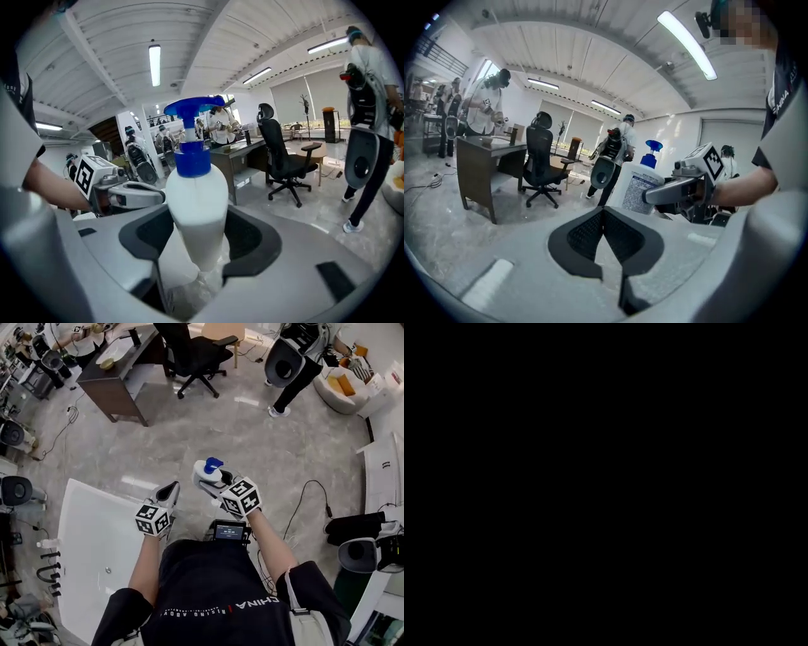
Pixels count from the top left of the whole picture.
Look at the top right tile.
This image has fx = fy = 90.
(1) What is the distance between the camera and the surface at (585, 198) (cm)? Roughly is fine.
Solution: 177 centimeters
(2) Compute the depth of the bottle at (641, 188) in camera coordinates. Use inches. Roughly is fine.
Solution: 6 inches
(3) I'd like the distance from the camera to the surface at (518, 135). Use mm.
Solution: 3255 millimeters
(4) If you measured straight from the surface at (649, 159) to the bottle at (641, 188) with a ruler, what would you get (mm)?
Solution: 62 millimeters
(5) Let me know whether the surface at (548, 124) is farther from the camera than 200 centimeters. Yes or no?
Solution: no
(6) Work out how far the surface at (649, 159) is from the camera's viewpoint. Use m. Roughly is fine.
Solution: 0.18 meters
